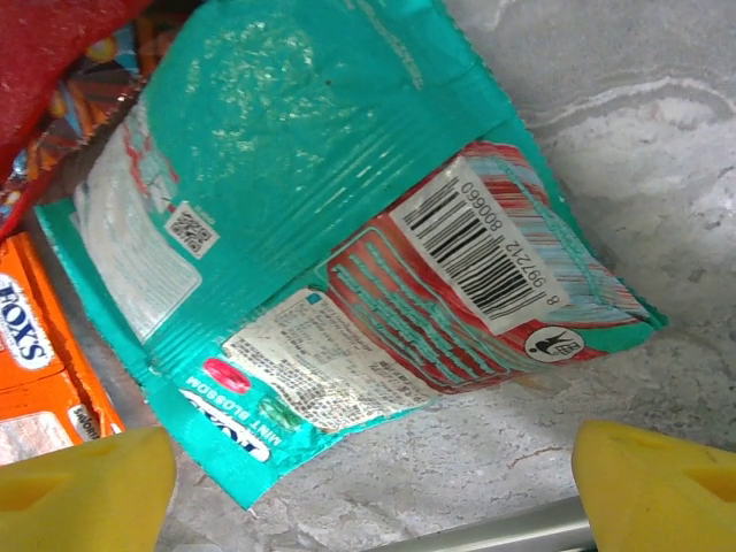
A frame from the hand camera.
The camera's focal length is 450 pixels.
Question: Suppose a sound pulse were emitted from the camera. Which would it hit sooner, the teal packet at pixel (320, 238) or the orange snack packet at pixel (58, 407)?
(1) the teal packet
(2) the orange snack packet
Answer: 1

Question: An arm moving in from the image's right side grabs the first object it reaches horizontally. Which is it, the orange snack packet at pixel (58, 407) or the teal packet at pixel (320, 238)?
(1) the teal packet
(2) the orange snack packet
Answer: 1

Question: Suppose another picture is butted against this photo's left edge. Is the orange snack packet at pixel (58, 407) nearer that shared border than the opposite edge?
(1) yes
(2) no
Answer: 1

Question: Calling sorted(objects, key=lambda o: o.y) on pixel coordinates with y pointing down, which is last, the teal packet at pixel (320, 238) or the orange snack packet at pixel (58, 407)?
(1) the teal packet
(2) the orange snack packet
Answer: 2

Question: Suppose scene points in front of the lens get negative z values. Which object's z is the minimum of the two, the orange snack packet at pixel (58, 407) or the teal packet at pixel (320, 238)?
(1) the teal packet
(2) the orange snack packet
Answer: 2

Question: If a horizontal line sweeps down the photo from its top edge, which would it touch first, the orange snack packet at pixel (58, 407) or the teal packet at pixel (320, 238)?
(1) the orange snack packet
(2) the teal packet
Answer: 2

